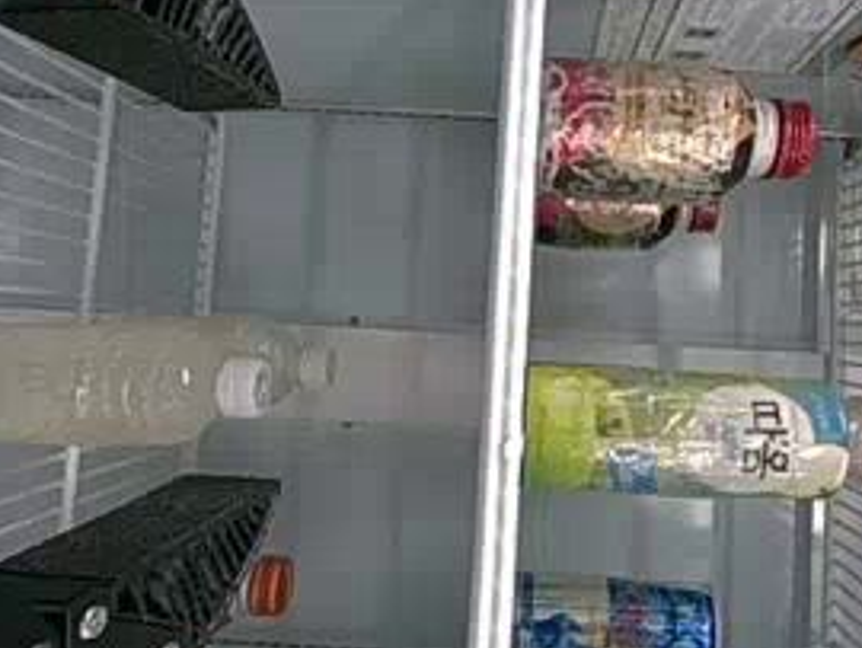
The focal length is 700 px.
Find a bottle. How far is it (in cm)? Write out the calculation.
Position in the image: (649, 432)
Endpoints: (717, 495), (724, 377)
Size in pixels = √((724 − 717)² + (495 − 377)²) = 118 px
Physical size ≈ 5.2 cm
Distance from the camera = focal length × physical size ÷ size in pixels = 700 × 5.2 ÷ 118 = 30.8 cm
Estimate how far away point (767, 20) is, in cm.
39.9
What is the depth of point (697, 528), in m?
0.64
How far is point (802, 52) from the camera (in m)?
0.44
